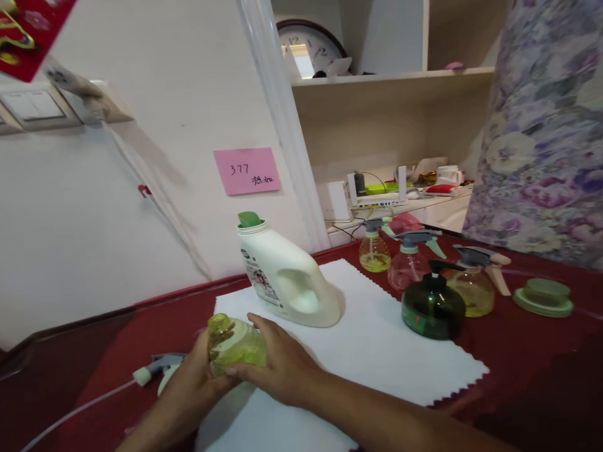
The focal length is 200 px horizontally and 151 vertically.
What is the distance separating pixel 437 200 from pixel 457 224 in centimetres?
20.0

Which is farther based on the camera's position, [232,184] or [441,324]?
[232,184]

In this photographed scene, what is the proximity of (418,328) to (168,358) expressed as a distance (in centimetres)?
44.7

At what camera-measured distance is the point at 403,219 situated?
2.306ft

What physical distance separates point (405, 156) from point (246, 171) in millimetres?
969

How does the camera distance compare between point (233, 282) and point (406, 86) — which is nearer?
point (233, 282)

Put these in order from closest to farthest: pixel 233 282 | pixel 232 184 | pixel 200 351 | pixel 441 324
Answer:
1. pixel 200 351
2. pixel 441 324
3. pixel 232 184
4. pixel 233 282

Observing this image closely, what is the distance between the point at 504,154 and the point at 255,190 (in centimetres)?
58.7

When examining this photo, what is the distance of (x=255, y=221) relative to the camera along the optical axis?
0.354 metres

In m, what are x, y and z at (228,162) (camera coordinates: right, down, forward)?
(-0.175, -0.201, 0.472)

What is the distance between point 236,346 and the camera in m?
0.342

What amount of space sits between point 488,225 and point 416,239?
343 millimetres

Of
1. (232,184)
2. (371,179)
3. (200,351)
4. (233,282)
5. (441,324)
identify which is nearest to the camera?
(200,351)

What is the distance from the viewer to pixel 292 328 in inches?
14.80

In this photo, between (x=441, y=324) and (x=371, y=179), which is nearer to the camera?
(x=441, y=324)

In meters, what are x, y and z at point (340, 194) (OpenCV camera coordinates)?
(0.122, -0.132, 0.626)

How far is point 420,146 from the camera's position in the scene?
1100 mm

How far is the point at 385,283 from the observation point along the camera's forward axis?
1.500ft

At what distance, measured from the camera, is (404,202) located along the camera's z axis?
76.2 cm

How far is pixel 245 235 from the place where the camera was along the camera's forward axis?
0.351m

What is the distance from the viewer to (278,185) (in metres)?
0.526

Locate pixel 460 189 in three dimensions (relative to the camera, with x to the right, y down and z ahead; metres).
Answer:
(0.618, -0.187, 0.776)

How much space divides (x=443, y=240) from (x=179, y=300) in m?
0.827
